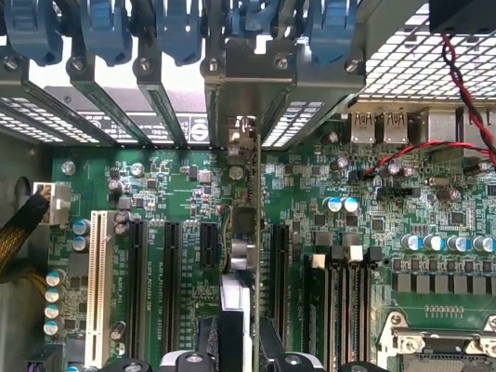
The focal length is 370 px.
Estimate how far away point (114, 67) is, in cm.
11.1
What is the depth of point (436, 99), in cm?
17.8
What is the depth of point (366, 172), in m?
0.193
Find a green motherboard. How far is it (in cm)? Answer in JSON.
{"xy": [179, 196], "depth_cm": 21.7}
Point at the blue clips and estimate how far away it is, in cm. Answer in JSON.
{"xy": [179, 19], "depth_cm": 9.4}
